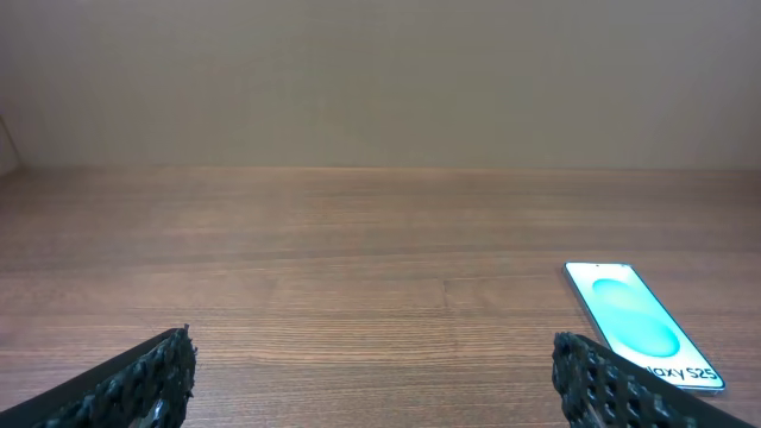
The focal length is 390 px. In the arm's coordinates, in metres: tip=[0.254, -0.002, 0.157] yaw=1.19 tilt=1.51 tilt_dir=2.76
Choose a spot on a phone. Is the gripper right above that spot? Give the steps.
Phone: pixel (643, 334)
Where the gripper would land: below the picture
Error right in the picture ≈ 0.224 m
Error up in the picture ≈ 0.163 m
Picture right, in the arm's axes = (cos(yaw), sin(yaw)) = (cos(1.19), sin(1.19)) = (0.372, 0.928)
Picture up, in the arm's axes = (-sin(yaw), cos(yaw)) = (-0.928, 0.372)
Move = error right × picture right + error up × picture up = 0.224 × (0.372, 0.928) + 0.163 × (-0.928, 0.372) = (-0.068, 0.269) m
Goal = tip + move = (0.254, -0.002) + (-0.068, 0.269) = (0.186, 0.267) m
Length of the move = √((-0.068)² + 0.269²) = 0.277 m
Lined up (within 0.02 m)? 0.277 ≥ 0.02, so no
